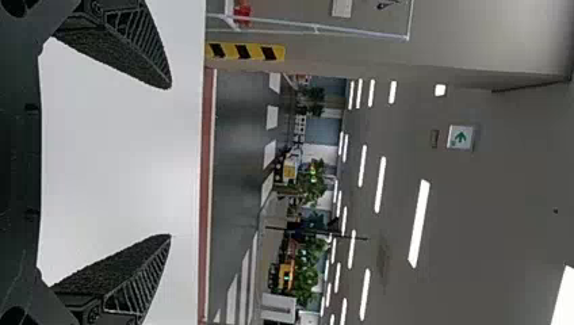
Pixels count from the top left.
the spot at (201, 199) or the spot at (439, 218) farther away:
spot at (439, 218)
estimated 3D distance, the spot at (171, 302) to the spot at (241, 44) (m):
1.90
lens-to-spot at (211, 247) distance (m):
3.42
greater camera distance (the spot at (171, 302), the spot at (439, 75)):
spot at (439, 75)
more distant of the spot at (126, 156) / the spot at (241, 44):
spot at (241, 44)
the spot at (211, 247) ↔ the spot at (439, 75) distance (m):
2.89
